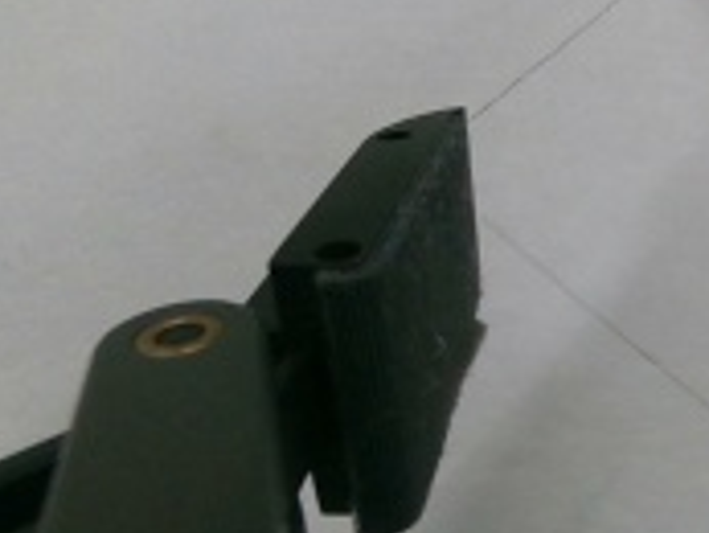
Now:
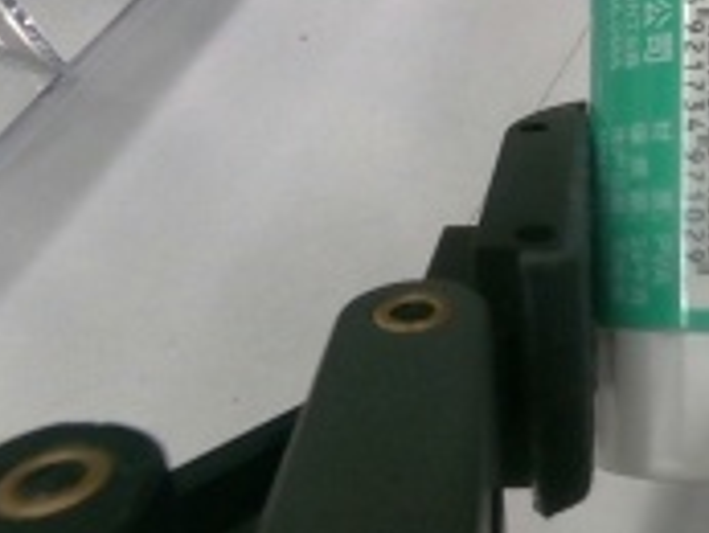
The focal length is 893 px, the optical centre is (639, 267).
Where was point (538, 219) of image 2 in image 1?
on the gripper
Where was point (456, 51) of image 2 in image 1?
out of view
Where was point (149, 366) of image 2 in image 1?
out of view
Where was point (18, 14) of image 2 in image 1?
out of view
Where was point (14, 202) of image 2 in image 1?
out of view
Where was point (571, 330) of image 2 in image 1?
on the gripper
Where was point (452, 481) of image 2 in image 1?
on the gripper
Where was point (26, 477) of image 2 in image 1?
on the gripper
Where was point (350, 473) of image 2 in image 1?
on the gripper
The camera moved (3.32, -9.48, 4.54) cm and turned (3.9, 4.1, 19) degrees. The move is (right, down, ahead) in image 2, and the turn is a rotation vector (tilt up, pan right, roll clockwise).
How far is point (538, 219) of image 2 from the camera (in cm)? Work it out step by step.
Match in image 1: it moves with the camera, so can't triangulate
Depth ≈ 8.1 cm
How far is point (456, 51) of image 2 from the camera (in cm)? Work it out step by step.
Match in image 1: out of view, so can't triangulate
Depth ≈ 20.1 cm
